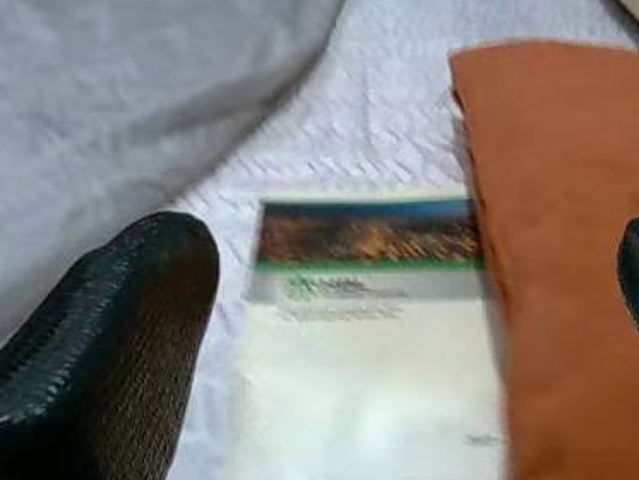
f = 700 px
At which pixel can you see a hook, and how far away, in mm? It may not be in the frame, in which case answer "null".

null

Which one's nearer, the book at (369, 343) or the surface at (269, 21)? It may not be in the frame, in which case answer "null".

the book at (369, 343)

